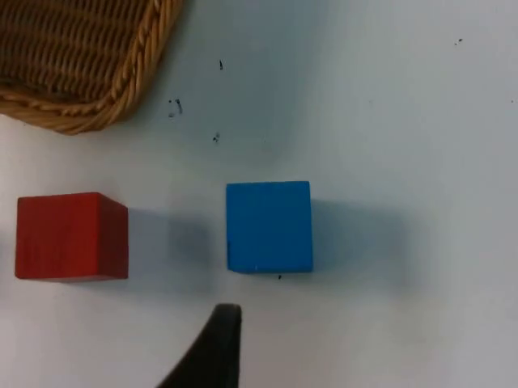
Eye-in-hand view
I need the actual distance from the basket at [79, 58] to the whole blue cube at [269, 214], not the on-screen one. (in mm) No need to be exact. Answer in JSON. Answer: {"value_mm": 195}
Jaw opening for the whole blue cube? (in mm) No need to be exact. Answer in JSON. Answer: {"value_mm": 48}
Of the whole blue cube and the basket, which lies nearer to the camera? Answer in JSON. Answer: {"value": "whole blue cube"}
